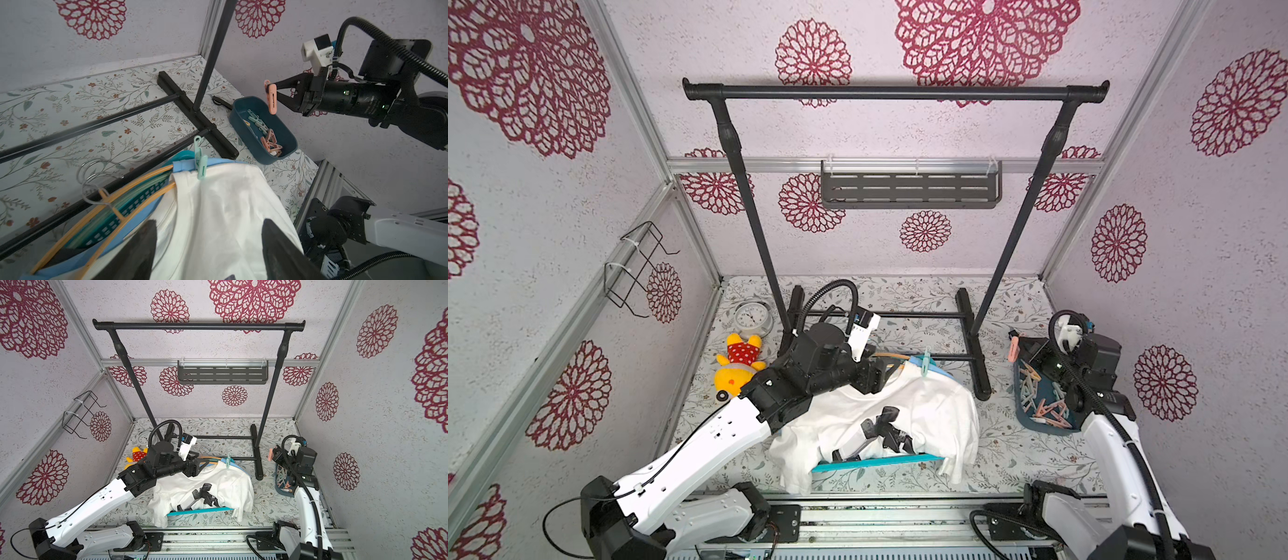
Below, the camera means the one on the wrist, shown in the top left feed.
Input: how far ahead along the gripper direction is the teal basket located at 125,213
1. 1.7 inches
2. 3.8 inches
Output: 2.
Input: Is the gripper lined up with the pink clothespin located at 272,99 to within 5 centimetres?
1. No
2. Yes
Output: 1.
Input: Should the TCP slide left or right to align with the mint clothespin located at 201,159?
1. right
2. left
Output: 2.
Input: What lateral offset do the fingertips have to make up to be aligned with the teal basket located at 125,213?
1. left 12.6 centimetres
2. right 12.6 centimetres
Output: 1.
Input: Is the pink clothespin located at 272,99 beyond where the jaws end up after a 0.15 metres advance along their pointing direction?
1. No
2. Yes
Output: 2.
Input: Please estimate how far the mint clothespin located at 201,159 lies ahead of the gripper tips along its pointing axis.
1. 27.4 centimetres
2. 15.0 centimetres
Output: 2.
